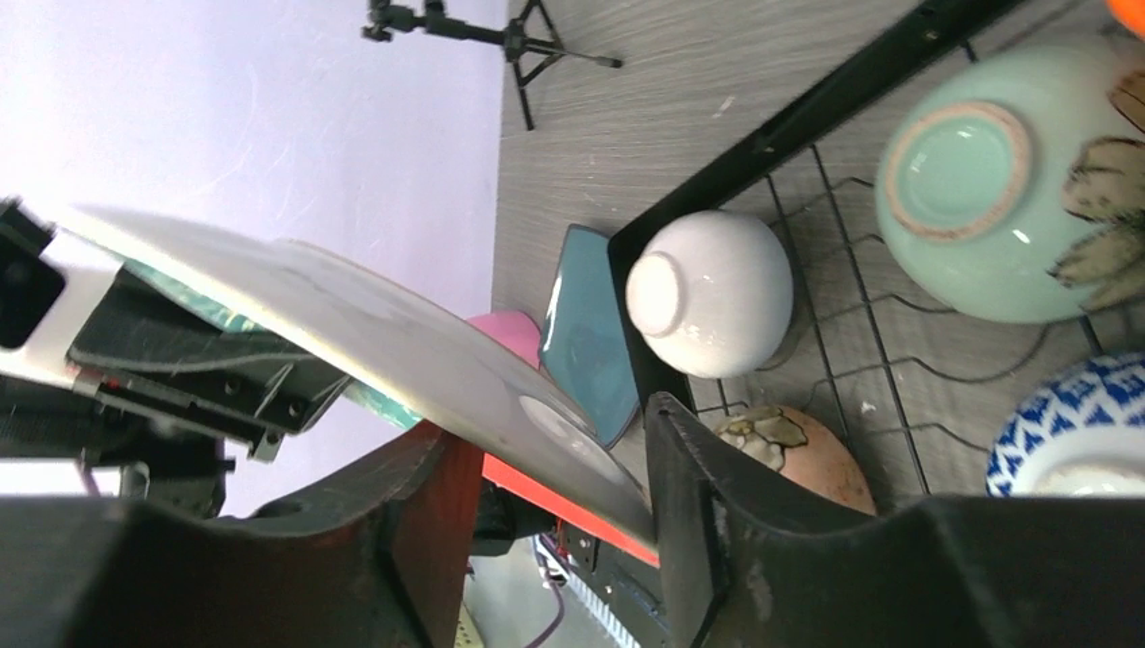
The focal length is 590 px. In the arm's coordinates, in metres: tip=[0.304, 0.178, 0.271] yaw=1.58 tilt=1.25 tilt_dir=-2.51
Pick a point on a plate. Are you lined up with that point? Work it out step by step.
Plate: pixel (384, 334)
Spot straight below the gripper: (1009, 363)
Gap right in the picture ~ 0.001 m
Gap up in the picture ~ 0.015 m
Picture right, in the arm's axes = (cos(yaw), sin(yaw)) = (cos(1.58), sin(1.58)) = (-0.009, 1.000)
Picture up, in the arm's axes = (-sin(yaw), cos(yaw)) = (-1.000, -0.009)
Move = gap right * picture right + gap up * picture up = 0.001 * (-0.009, 1.000) + 0.015 * (-1.000, -0.009) = (-0.015, 0.001) m
New position = tip + move = (0.304, 0.178) + (-0.015, 0.001) = (0.289, 0.179) m
Length of the move = sqrt((-0.015)**2 + 0.001**2) = 0.015 m
Lined up (within 0.02 m)? 0.015 < 0.02, so yes
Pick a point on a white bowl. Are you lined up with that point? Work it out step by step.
White bowl: pixel (709, 290)
Spot straight below the gripper: (1009, 363)
Gap right in the picture ~ -0.133 m
Gap up in the picture ~ 0.037 m
Picture right, in the arm's axes = (cos(yaw), sin(yaw)) = (cos(1.58), sin(1.58)) = (-0.009, 1.000)
Picture up, in the arm's axes = (-sin(yaw), cos(yaw)) = (-1.000, -0.009)
Move = gap right * picture right + gap up * picture up = -0.133 * (-0.009, 1.000) + 0.037 * (-1.000, -0.009) = (-0.036, -0.133) m
New position = tip + move = (0.304, 0.178) + (-0.036, -0.133) = (0.268, 0.045) m
Length of the move = sqrt((-0.036)**2 + (-0.133)**2) = 0.138 m
Lined up (within 0.02 m)? 0.138 >= 0.02, so no
